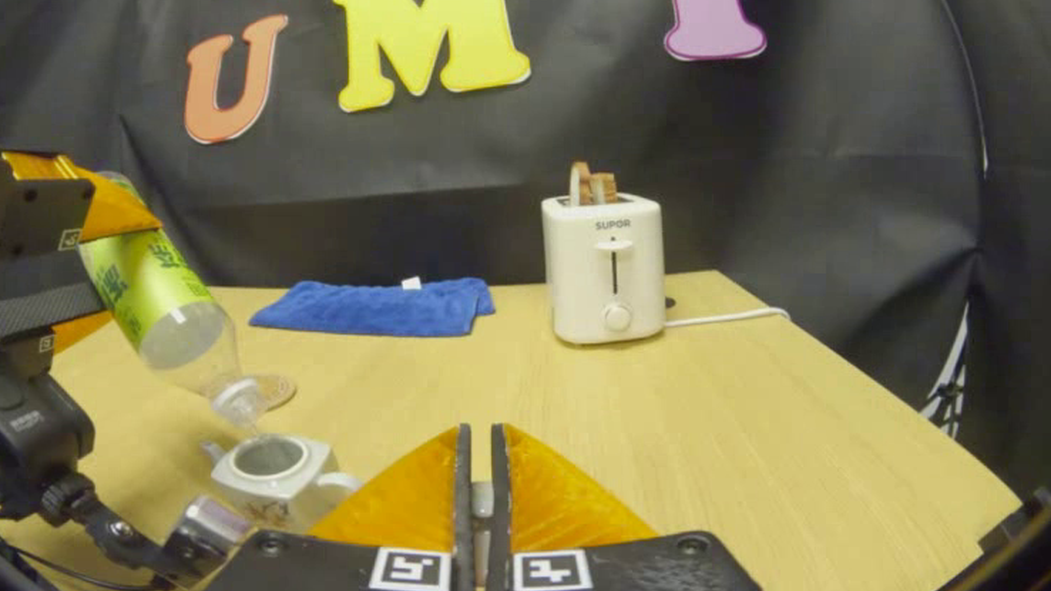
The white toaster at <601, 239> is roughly 5.0 inches across.
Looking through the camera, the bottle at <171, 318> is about 7.6 inches away.
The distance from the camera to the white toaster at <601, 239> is 18.3 inches.
